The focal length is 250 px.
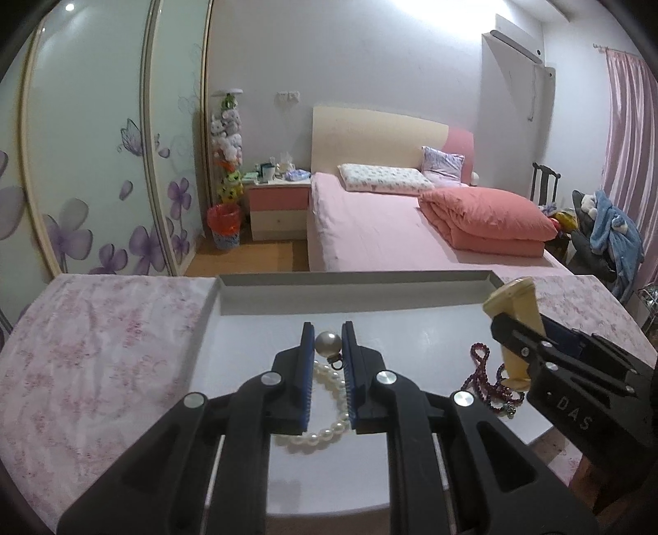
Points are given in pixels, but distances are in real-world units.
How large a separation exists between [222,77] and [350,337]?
2.225 metres

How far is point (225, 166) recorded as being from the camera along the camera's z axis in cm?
169.5

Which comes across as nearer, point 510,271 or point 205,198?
point 510,271

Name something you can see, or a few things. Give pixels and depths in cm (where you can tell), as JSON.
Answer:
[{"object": "white pearl bracelet", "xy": [325, 416]}, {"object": "pink floral cloth", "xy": [94, 354]}, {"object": "shallow grey tray", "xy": [353, 294], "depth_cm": 25.9}, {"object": "bed", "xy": [381, 230], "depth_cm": 115.8}, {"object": "folded coral quilt", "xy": [485, 222], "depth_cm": 95.3}, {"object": "large pearl bead", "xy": [327, 344], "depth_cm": 11.6}]

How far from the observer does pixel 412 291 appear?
10.52 inches

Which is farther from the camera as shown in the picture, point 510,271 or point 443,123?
point 443,123

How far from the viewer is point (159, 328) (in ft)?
0.692

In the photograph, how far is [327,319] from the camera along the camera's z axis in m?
0.241

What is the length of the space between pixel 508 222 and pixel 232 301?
3.967 feet

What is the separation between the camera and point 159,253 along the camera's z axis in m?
1.237

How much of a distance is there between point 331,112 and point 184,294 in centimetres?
190.5

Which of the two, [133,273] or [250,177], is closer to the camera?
[133,273]

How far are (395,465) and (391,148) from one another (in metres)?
2.144

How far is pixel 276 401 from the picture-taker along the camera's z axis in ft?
0.221

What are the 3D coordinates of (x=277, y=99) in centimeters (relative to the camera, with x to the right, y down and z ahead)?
(-40.0, -132.2, 163.1)

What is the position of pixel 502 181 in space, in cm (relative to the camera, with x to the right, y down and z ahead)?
(186.9, -92.9, 212.2)

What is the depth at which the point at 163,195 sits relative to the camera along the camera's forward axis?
1199mm

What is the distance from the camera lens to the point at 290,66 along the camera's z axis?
4.884 feet
